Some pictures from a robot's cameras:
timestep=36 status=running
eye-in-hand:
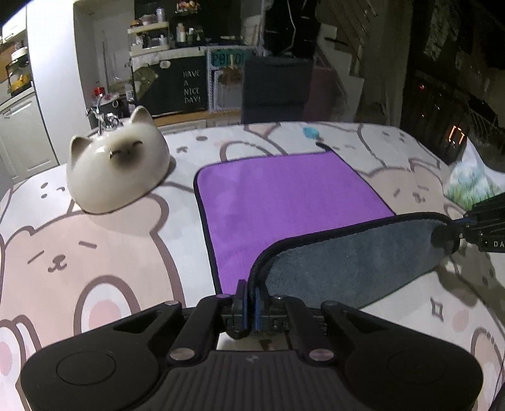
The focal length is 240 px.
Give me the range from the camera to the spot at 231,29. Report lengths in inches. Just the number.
61.7
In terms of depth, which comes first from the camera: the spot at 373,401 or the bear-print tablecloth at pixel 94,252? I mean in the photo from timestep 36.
spot at 373,401
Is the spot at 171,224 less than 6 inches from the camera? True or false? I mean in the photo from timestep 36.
false
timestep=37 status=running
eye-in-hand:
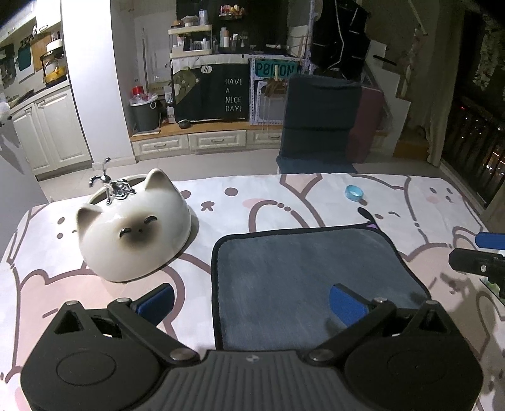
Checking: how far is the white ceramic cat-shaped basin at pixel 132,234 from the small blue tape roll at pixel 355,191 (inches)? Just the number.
16.3
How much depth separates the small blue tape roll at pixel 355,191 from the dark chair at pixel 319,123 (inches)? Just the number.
21.6
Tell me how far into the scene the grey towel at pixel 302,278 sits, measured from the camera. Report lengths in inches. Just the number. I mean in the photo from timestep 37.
12.0
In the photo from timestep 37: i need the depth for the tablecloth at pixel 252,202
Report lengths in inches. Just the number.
16.4
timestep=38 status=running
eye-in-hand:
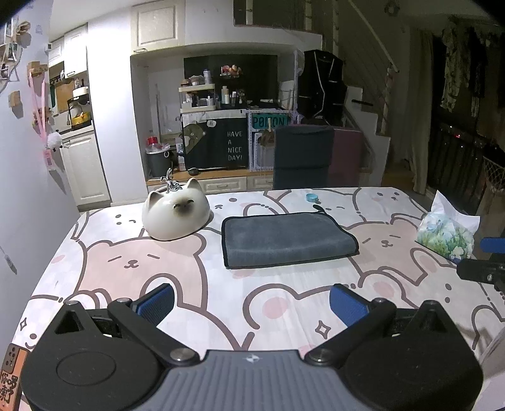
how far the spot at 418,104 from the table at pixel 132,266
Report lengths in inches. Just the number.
134.5
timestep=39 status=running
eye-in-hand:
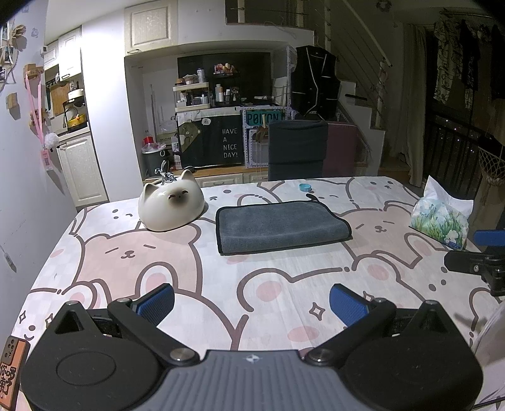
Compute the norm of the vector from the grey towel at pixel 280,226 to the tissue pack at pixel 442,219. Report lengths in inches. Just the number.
17.1
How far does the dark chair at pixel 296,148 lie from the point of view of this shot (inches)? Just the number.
52.4
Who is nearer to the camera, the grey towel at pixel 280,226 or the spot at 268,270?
spot at 268,270
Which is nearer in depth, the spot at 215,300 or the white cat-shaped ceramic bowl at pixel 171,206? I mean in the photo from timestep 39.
spot at 215,300
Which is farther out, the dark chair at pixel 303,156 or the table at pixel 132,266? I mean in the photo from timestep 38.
dark chair
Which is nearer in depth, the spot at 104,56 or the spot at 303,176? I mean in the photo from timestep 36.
spot at 303,176
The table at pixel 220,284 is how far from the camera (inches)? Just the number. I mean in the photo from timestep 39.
16.5
